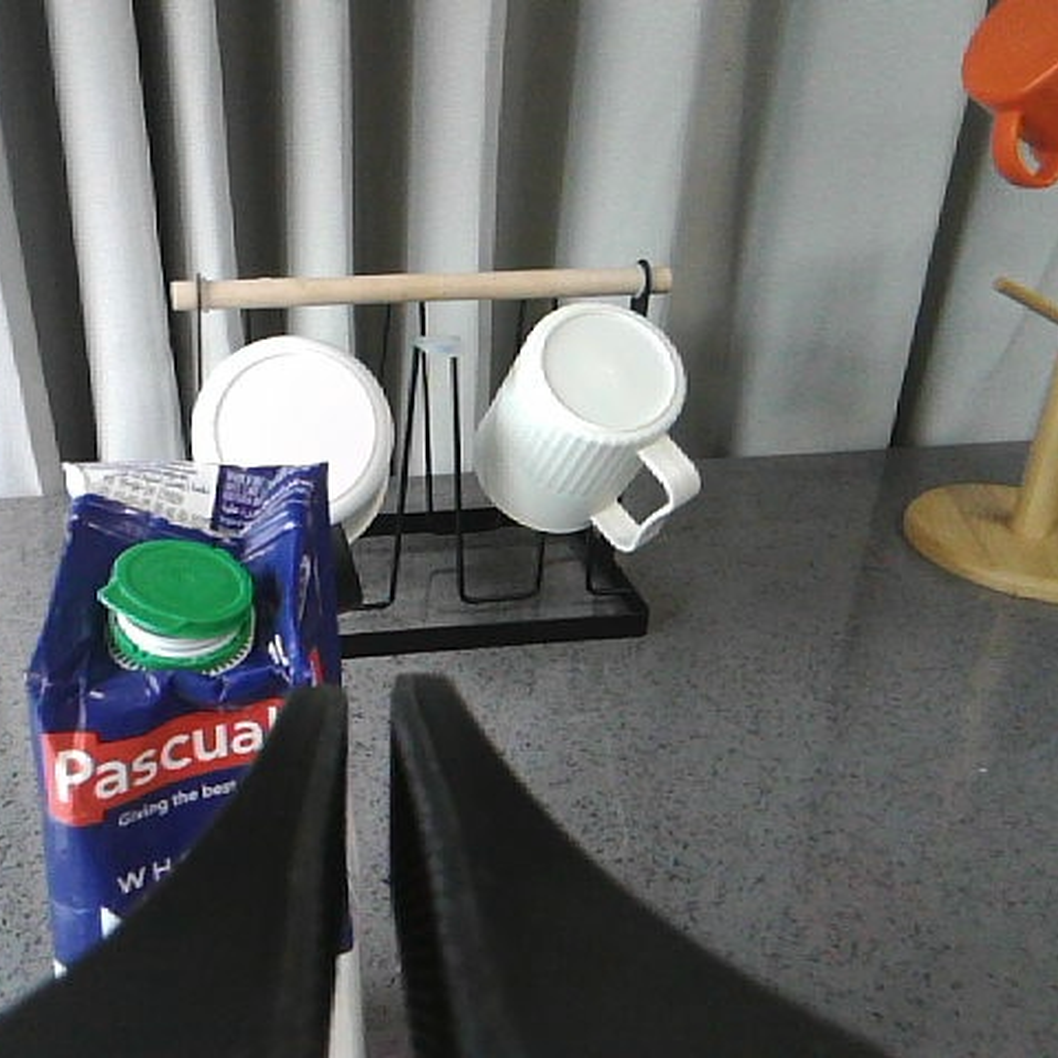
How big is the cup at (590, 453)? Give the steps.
Physical size ≈ 11.6 cm
Opposite edges: (549, 531), (657, 328)
Apparent size = √((657 - 549)² + (531 - 328)²) = 230 px
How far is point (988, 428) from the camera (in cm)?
80.0
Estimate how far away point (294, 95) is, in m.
0.63
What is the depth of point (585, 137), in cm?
66.8
